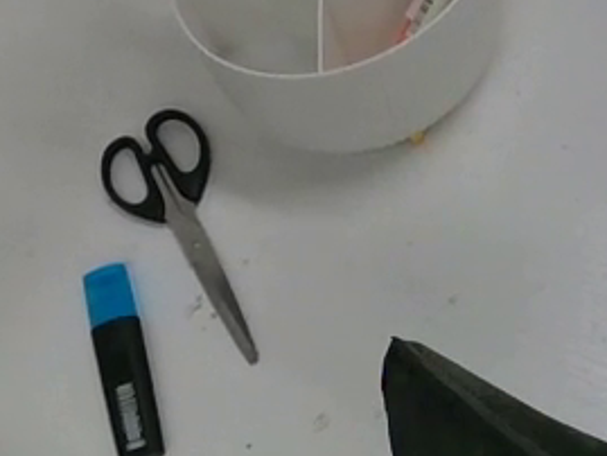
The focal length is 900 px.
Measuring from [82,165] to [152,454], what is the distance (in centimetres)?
18.1

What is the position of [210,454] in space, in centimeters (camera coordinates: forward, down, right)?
(42.3, 10.9, -4.4)

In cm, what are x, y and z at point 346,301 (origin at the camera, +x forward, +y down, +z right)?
(43.8, 3.5, 2.0)

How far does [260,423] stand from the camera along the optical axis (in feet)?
1.390

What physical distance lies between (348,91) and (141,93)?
0.174m

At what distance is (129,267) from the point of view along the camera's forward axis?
1.561 ft

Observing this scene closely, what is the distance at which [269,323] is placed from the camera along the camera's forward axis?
0.443 m

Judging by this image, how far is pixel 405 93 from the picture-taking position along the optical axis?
1.334 ft

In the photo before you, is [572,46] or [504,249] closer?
[504,249]

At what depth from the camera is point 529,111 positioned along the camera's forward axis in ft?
1.492

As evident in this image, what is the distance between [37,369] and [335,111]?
210mm

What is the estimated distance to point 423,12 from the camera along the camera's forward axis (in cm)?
40.2

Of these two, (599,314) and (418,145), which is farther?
(418,145)

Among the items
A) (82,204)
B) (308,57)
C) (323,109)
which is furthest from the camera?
(82,204)

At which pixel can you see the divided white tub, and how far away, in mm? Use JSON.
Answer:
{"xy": [335, 64], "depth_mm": 405}

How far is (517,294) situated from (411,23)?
5.12 inches

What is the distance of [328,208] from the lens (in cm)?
46.1

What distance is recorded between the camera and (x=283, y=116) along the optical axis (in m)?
0.416
